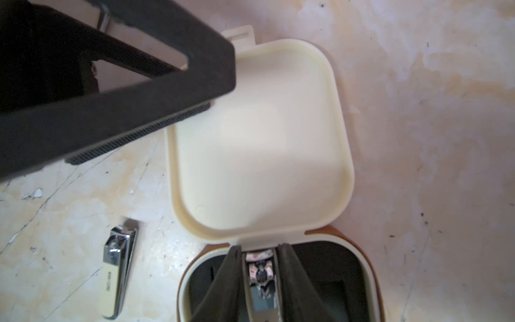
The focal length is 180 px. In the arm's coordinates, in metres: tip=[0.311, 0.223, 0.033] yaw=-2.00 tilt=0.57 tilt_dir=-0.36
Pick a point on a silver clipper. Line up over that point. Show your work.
Silver clipper: at (113, 271)
Going straight down, the gripper lands at: (259, 257)
Offset right in the picture ≈ -0.093 m
Offset up in the picture ≈ -0.014 m
Picture right, in the arm's axes = (cos(yaw), sin(yaw)) = (cos(-2.00), sin(-2.00)) = (-0.416, -0.909)
Picture up, in the arm's axes = (-sin(yaw), cos(yaw)) = (0.909, -0.416)
Move = offset right × picture right + offset up × picture up = -0.093 × (-0.416, -0.909) + (-0.014) × (0.909, -0.416) = (0.026, 0.090) m
Target = tip + move = (0.311, 0.223) + (0.026, 0.090) = (0.337, 0.313) m
Distance to move = √(0.026² + 0.090²) = 0.094 m
Lined up already (within 0.02 m)? 0.094 ≥ 0.02, so no
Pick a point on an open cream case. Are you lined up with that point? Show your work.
Open cream case: at (259, 139)
Going straight down, the gripper lands at: (259, 257)
Offset right in the picture ≈ -0.001 m
Offset up in the picture ≈ 0.064 m
Picture right, in the arm's axes = (cos(yaw), sin(yaw)) = (cos(-2.00), sin(-2.00)) = (-0.416, -0.909)
Picture up, in the arm's axes = (-sin(yaw), cos(yaw)) = (0.909, -0.416)
Move = offset right × picture right + offset up × picture up = -0.001 × (-0.416, -0.909) + 0.064 × (0.909, -0.416) = (0.059, -0.026) m
Target = tip + move = (0.311, 0.223) + (0.059, -0.026) = (0.370, 0.197) m
Distance to move = √(0.059² + (-0.026)²) = 0.064 m
Lined up (within 0.02 m)? 0.064 ≥ 0.02, so no
